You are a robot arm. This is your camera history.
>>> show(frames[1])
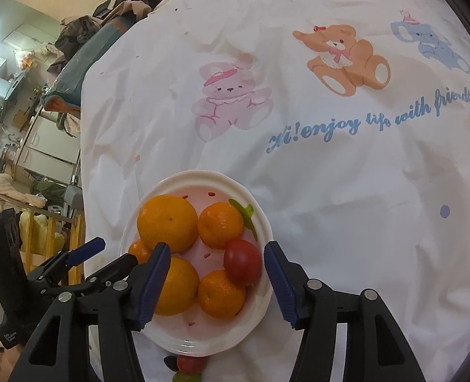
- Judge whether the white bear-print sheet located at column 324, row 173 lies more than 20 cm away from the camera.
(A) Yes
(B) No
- B
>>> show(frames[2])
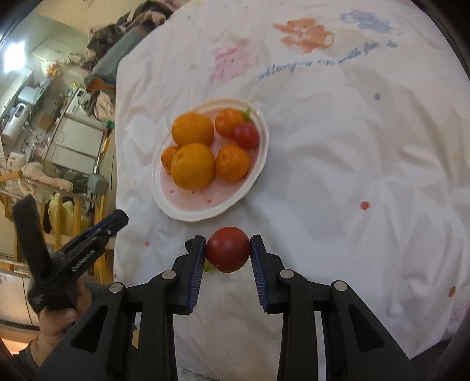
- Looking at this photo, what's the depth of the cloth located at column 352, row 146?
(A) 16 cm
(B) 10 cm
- A
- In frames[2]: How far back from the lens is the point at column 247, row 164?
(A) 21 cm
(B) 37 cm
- A
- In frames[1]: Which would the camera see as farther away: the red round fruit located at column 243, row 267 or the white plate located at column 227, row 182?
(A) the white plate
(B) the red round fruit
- A
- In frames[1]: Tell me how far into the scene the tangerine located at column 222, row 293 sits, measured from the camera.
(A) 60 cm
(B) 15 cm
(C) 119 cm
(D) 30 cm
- B
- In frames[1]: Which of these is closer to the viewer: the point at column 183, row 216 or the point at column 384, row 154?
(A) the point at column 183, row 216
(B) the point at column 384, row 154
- B
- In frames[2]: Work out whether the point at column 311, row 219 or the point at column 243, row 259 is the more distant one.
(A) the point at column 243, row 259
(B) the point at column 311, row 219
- B
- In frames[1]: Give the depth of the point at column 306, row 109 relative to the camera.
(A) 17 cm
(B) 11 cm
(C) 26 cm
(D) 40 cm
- A
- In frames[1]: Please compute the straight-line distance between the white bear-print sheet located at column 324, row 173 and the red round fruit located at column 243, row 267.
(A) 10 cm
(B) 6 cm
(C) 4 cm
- A
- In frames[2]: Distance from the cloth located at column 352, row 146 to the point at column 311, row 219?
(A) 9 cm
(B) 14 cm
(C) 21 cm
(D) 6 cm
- A
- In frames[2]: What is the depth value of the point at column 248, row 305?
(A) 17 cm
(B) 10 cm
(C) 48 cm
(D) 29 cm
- A
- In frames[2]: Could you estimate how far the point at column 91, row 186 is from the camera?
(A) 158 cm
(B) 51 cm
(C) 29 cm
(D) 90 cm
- A
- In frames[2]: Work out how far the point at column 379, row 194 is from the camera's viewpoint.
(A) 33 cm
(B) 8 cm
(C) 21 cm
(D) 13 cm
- D
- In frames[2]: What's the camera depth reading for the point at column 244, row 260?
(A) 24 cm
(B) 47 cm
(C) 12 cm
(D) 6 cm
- C
